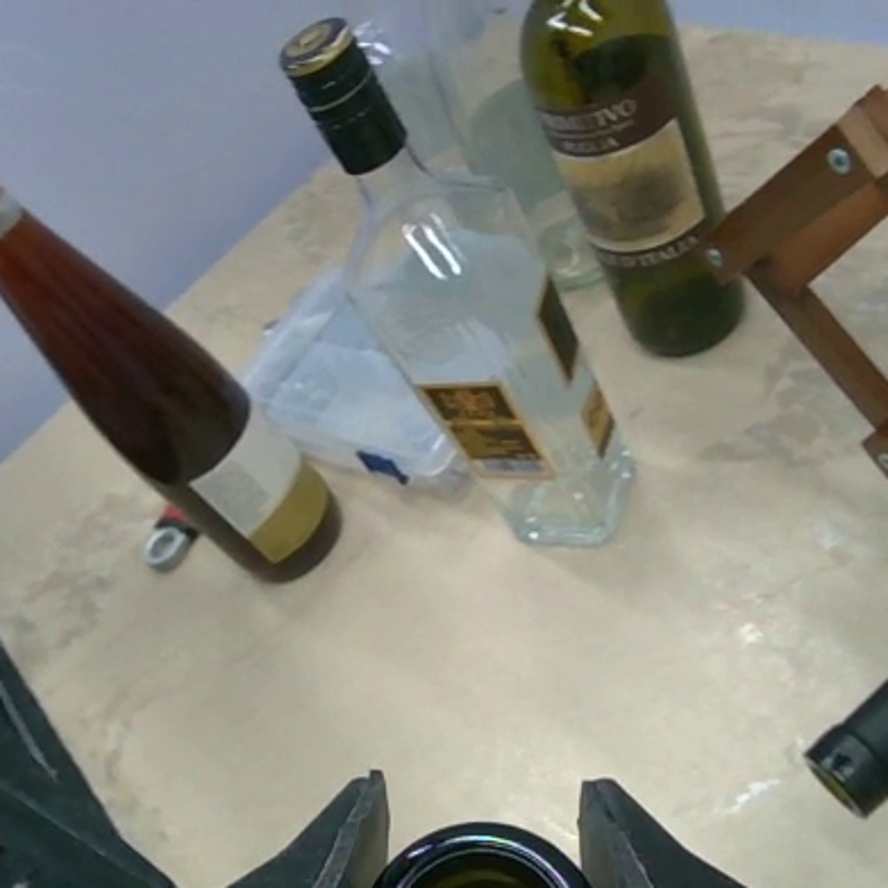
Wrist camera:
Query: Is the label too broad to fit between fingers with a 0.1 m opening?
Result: no
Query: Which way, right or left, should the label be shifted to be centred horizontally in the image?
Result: left
